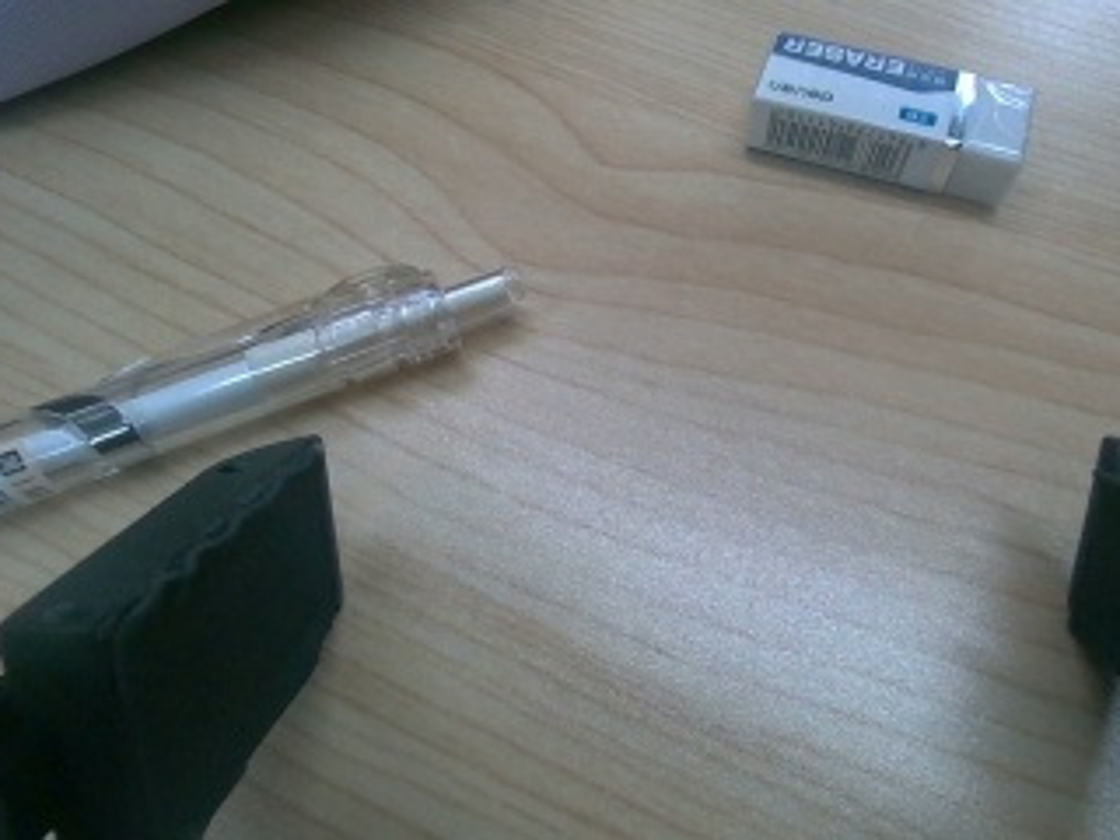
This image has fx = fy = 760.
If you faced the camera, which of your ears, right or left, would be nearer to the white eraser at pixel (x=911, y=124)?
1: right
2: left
2
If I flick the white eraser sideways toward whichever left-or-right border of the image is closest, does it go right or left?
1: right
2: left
1
